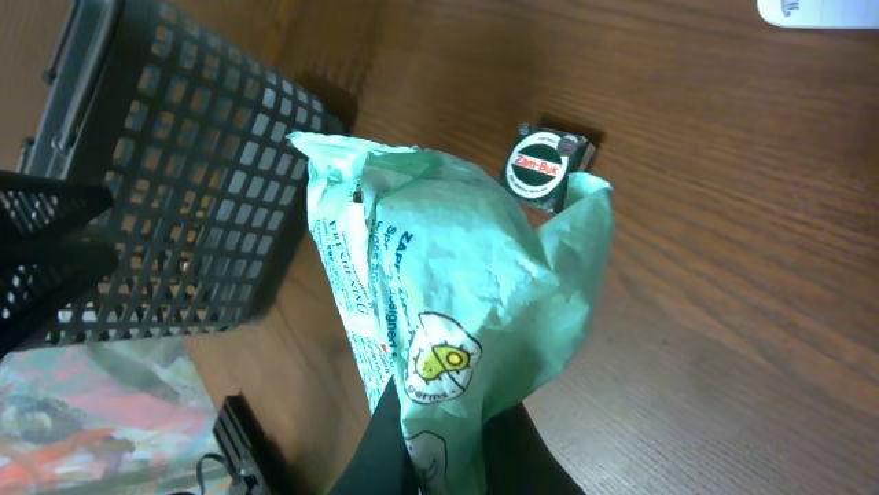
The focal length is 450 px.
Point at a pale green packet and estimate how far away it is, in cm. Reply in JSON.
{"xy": [464, 289], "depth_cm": 6.8}
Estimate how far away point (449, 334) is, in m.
0.07
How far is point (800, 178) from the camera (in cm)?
26.8
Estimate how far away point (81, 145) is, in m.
0.38
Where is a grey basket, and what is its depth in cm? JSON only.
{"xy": [172, 114], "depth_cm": 42.5}
